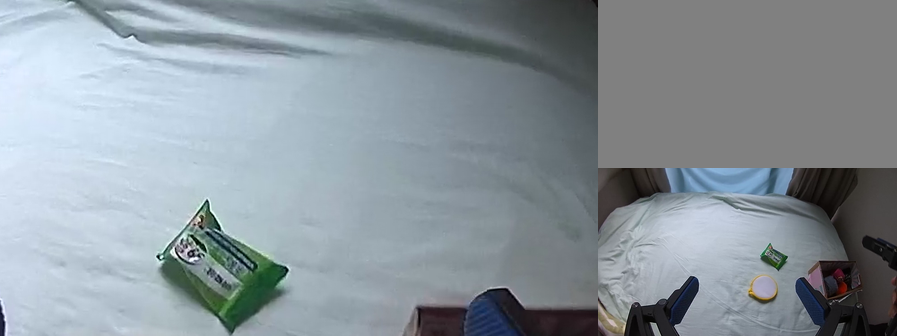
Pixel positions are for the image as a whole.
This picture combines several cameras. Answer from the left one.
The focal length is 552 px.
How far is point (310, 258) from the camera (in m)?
0.49
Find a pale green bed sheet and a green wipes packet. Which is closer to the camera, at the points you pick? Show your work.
Pale green bed sheet: at (318, 109), depth: about 59.8 cm
Green wipes packet: at (221, 264), depth: about 46.5 cm
Compare the depths: 46.5 < 59.8
Closer: green wipes packet
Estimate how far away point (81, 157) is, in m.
0.59
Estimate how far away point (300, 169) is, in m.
0.55
